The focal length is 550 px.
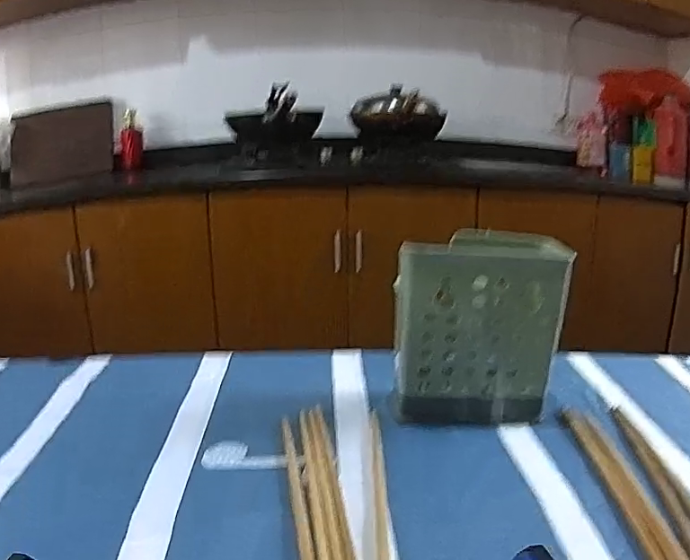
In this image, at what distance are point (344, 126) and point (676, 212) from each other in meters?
1.20

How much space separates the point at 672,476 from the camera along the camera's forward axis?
0.34 meters

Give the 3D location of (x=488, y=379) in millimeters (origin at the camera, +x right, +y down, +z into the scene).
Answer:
(112, 74, 419)

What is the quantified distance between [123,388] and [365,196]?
1.11m

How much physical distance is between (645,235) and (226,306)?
1.34 metres

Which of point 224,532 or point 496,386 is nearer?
point 224,532

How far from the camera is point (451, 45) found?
1.97 m

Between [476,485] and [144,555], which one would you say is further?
[476,485]

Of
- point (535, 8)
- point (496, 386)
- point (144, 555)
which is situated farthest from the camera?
point (535, 8)

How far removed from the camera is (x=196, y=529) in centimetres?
29.2

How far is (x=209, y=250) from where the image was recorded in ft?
4.86

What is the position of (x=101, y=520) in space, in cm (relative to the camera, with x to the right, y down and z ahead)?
(-14.8, 14.4, 29.2)

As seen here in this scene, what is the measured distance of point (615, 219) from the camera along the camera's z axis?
1.61m

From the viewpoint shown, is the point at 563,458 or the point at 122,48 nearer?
the point at 563,458

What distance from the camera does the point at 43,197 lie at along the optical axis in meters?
1.38

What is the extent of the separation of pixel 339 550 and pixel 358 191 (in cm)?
128.7

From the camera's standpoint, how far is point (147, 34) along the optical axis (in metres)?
1.82

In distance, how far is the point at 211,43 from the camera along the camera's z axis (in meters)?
1.86

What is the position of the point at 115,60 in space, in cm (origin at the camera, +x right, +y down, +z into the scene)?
(-80.4, -85.3, 182.6)

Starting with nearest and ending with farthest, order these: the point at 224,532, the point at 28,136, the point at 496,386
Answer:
the point at 224,532
the point at 496,386
the point at 28,136

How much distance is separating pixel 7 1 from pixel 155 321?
1231mm

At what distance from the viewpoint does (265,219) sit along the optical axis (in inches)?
58.40

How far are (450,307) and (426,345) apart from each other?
0.115 feet
